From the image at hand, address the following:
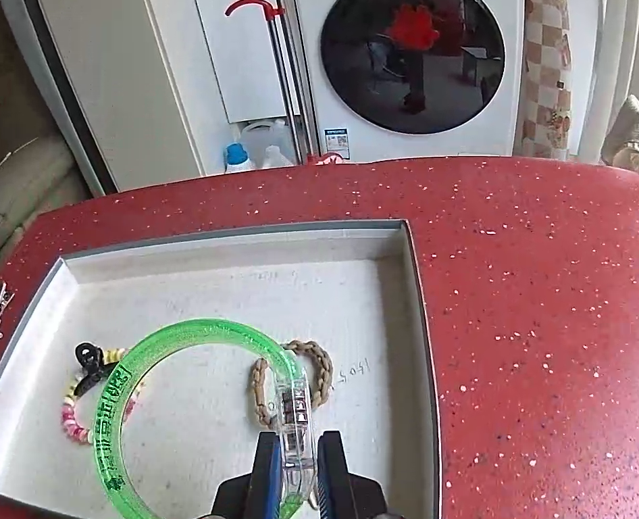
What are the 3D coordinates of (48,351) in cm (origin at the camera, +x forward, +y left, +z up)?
(28.0, 22.1, -6.6)

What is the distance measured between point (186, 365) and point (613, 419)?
275 millimetres

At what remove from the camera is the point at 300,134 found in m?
1.191

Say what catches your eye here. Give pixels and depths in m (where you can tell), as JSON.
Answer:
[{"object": "bead bracelet", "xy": [70, 422]}, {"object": "green bangle", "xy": [118, 413]}, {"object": "tray", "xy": [414, 353]}, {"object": "table", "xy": [577, 387], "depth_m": 0.211}, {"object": "braided bracelet", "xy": [317, 363]}]

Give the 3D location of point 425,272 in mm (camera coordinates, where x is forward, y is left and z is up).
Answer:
(296, -76, -8)

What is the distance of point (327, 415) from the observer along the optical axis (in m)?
0.216

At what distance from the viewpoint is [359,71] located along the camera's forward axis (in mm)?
1073

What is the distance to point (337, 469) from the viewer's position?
0.088 metres

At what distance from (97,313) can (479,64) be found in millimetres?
1121

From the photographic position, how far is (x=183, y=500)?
0.607ft

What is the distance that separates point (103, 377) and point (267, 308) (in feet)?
0.412

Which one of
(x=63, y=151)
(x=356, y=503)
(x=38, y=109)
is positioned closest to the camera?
(x=356, y=503)

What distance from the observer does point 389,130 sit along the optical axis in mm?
1189

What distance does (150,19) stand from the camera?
73.4 cm

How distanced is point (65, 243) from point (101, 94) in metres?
0.637

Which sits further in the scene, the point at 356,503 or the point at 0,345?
the point at 0,345

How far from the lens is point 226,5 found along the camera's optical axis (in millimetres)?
985

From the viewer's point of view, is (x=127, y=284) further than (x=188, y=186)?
No
